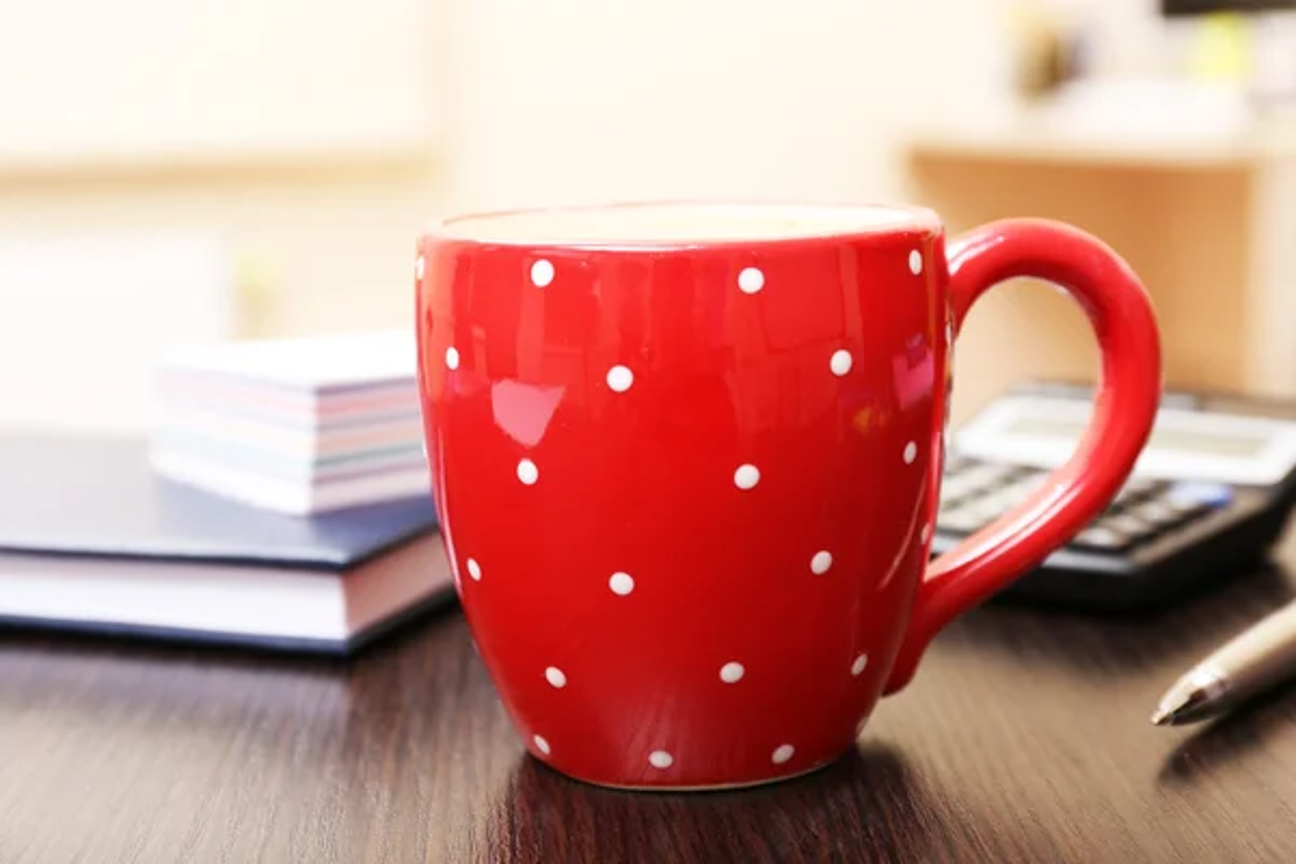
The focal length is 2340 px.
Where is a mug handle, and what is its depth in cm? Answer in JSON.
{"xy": [1091, 452], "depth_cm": 40.6}
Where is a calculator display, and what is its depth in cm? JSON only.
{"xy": [1156, 437], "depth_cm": 56.8}
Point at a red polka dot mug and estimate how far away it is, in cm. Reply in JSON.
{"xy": [726, 463], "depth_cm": 37.1}
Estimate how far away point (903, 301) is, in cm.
38.1
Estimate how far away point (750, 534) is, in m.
0.375
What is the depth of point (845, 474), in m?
0.378
